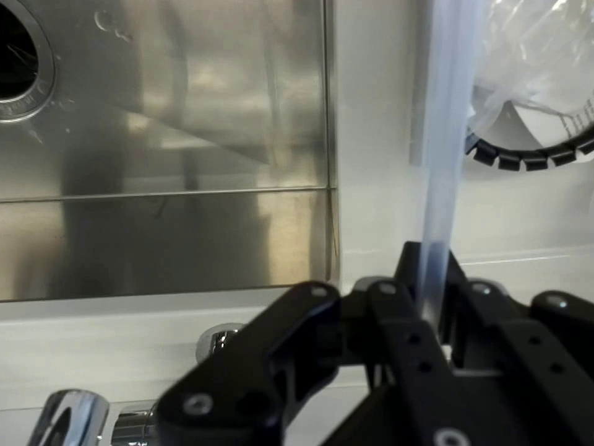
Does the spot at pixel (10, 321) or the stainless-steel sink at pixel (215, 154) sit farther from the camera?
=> It's the stainless-steel sink at pixel (215, 154).
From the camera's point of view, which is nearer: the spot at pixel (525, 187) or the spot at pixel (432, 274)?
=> Pretty sure it's the spot at pixel (432, 274).
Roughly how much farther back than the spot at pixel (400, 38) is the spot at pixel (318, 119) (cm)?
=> by 19 centimetres
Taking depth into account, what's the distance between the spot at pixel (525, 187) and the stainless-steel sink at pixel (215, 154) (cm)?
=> Roughly 27 centimetres.
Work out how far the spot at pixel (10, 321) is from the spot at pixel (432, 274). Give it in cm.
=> Just about 30 centimetres.
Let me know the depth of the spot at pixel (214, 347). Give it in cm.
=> 32 centimetres from the camera.
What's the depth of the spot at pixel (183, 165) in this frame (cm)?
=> About 44 centimetres from the camera.
